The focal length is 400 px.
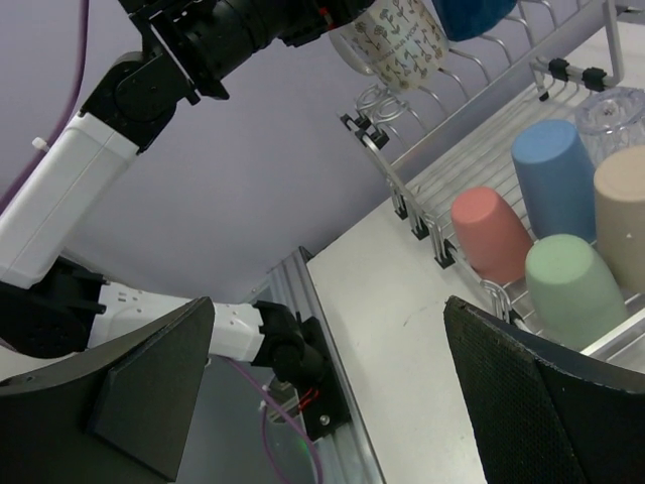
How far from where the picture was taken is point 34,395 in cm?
6.1

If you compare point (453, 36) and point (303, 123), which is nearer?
point (453, 36)

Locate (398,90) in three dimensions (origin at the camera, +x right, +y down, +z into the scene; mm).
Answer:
(80, -186, 466)

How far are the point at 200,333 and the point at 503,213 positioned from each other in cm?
36.7

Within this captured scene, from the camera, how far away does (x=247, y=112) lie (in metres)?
0.659

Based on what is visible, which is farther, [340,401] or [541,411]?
[340,401]

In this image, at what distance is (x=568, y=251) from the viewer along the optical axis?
1.088ft

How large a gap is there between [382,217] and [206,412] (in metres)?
0.488

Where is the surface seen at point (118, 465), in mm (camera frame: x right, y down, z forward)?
(-45, 46, 84)

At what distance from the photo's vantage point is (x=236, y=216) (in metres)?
0.762

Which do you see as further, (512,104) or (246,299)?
(246,299)

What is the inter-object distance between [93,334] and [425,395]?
38.9 centimetres

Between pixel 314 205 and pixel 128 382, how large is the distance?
714 mm

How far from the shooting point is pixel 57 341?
0.386 meters

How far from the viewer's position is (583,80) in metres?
0.532

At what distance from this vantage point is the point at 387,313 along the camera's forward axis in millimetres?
611

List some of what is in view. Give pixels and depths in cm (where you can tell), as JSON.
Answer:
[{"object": "dish rack", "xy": [474, 131], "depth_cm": 72.6}, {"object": "clear glass", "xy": [617, 109]}]

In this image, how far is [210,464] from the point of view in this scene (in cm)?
64.8
